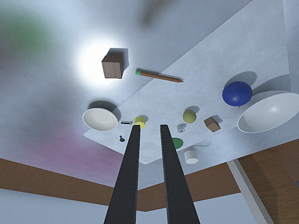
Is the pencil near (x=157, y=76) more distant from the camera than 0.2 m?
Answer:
Yes.
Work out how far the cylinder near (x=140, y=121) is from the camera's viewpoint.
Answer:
The depth is 0.412 m.
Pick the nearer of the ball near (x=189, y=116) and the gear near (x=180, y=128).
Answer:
It looks like the ball is nearer.
